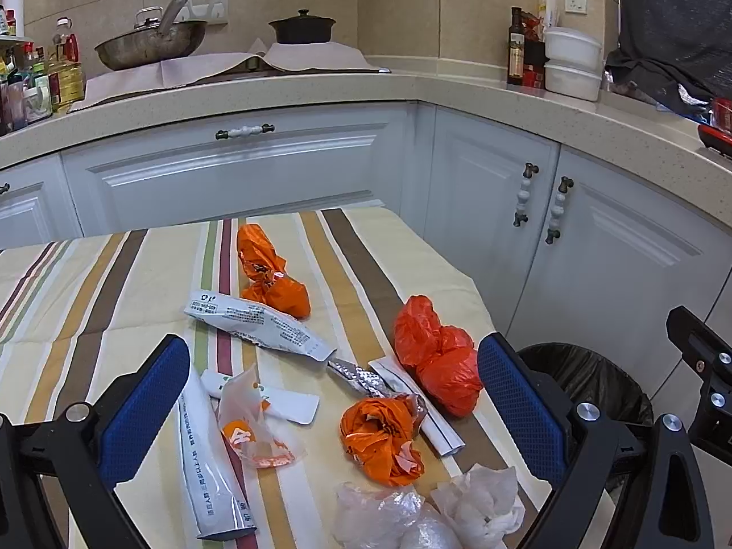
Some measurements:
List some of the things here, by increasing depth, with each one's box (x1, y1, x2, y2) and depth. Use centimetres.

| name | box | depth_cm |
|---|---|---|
| white plastic packet | [178, 369, 256, 540] | 13.5 |
| clear plastic bag | [218, 366, 304, 468] | 16.5 |
| orange plastic bag | [340, 395, 424, 486] | 17.9 |
| white plastic packet | [369, 356, 465, 457] | 18.7 |
| orange plastic bag | [394, 296, 483, 417] | 21.2 |
| red plastic bag | [394, 296, 441, 368] | 23.8 |
| white plastic packet | [184, 290, 335, 362] | 26.8 |
| orange plastic bag | [237, 224, 311, 319] | 28.8 |
| black trash can | [519, 343, 654, 496] | 43.8 |
| white plastic container | [544, 27, 602, 73] | 67.3 |
| white plastic container | [545, 61, 601, 101] | 72.4 |
| dark glass bottle | [507, 7, 525, 85] | 76.0 |
| black cooking pot | [269, 9, 336, 44] | 83.4 |

